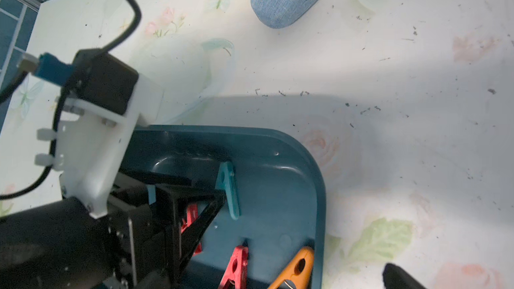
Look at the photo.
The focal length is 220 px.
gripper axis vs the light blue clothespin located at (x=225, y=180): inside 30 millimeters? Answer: nope
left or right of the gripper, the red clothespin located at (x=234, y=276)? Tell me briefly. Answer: Left!
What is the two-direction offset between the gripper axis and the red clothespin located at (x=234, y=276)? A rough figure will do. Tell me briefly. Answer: It's 34 millimeters left and 103 millimeters down.
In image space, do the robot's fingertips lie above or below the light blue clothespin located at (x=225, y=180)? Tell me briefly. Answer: The robot's fingertips appear below the light blue clothespin located at (x=225, y=180) in the image.
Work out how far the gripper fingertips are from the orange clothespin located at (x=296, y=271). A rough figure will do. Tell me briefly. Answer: Approximately 109 millimeters.
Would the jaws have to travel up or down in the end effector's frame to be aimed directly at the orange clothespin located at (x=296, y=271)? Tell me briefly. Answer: Shift down.
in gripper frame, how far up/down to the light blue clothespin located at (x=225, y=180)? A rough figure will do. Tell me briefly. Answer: Go 43 millimeters down.
